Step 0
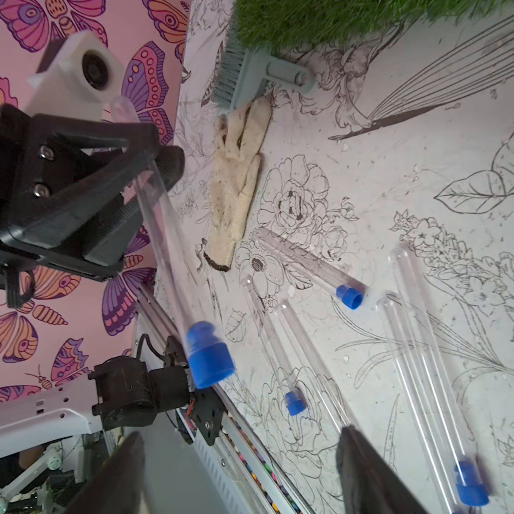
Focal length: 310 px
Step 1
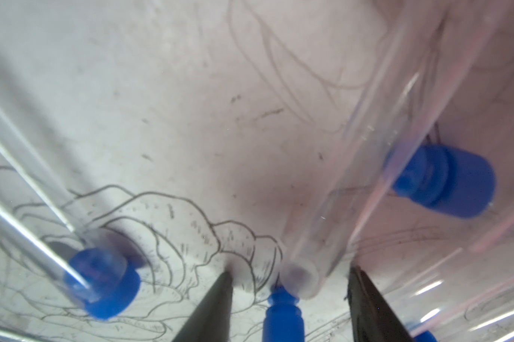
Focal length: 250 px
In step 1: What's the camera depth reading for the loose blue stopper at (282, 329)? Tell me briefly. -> Its depth is about 0.087 meters.
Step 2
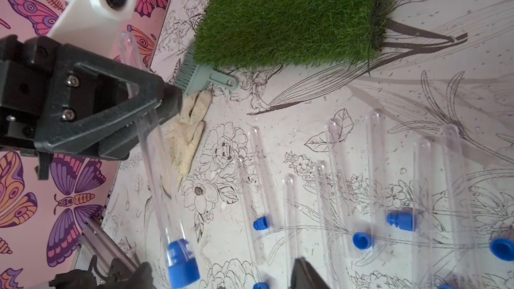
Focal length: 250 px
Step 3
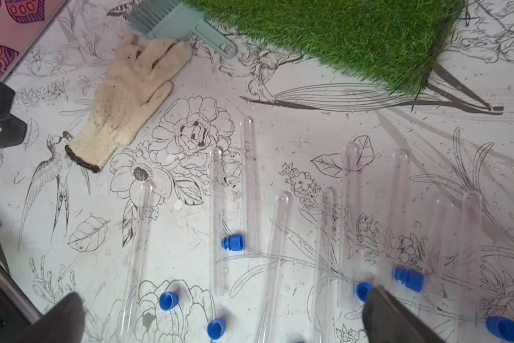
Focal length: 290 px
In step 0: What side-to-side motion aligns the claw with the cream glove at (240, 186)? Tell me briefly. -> It's 0.005 meters left.
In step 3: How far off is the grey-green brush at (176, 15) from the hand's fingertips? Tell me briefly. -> Distance is 0.427 meters.
